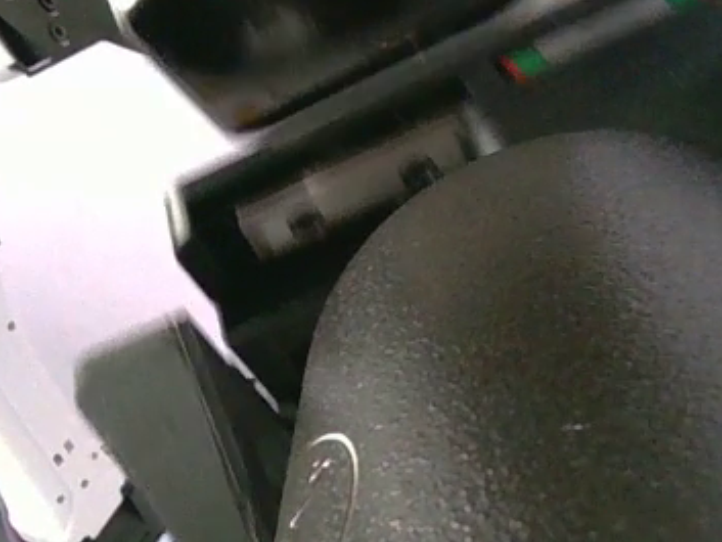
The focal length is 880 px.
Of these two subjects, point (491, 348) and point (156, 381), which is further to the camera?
point (156, 381)

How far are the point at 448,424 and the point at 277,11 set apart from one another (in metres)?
0.044

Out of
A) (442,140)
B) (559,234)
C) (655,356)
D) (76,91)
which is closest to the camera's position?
(655,356)

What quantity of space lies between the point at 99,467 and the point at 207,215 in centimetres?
42.1

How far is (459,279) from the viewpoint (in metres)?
0.096

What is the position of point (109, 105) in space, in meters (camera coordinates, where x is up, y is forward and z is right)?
(0.142, 0.759, -0.219)

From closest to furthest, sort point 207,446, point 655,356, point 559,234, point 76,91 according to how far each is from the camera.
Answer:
point 655,356 → point 559,234 → point 207,446 → point 76,91

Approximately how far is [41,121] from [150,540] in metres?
0.398

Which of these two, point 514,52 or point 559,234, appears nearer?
point 559,234

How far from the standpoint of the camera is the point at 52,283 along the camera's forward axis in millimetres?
856

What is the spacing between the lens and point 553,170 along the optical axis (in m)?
0.108

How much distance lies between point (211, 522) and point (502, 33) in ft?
0.282

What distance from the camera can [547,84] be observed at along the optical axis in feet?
0.436

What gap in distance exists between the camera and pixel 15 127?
30.60 inches

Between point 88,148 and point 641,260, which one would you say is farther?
point 88,148

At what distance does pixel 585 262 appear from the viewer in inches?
3.50

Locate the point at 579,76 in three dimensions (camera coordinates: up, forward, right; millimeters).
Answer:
(28, 132, 31)

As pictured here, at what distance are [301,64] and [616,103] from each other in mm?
51

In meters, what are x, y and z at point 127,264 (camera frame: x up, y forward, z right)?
(0.005, 0.838, -0.226)

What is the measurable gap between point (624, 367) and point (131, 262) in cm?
79.9

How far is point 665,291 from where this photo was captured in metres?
0.082

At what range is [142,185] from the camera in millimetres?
793

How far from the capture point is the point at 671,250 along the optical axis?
8.8 cm
